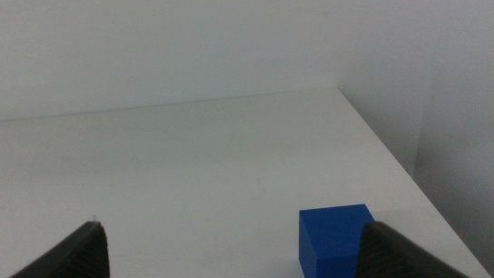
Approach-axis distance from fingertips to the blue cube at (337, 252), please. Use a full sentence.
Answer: The gripper's remaining advance to be level with the blue cube at (337, 252) is 12.6 centimetres.
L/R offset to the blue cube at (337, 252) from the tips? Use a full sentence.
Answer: Centering the tool tip on the blue cube at (337, 252) calls for a sideways translation of 7.6 centimetres right.
